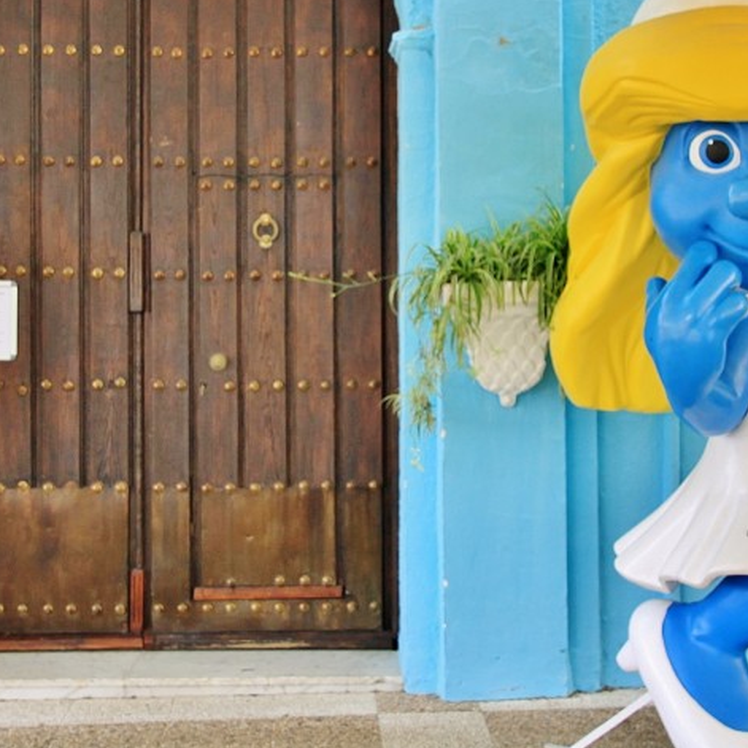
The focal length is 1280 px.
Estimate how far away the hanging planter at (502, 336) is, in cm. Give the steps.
Edge pixels: (511, 282), (503, 407)
Physical span ≈ 32.5 cm
Apparent span = √((511 - 503)² + (407 - 282)²) = 125 px
Depth = focal length × physical span / apparent span = 1280 × 32.5 / 125 = 332.8 cm
